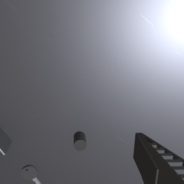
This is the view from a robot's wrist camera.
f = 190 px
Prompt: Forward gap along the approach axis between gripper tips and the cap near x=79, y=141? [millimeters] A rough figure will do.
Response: 117

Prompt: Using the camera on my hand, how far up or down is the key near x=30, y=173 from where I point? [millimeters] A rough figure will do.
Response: down by 140

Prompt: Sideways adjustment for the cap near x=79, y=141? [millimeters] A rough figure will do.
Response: right by 16

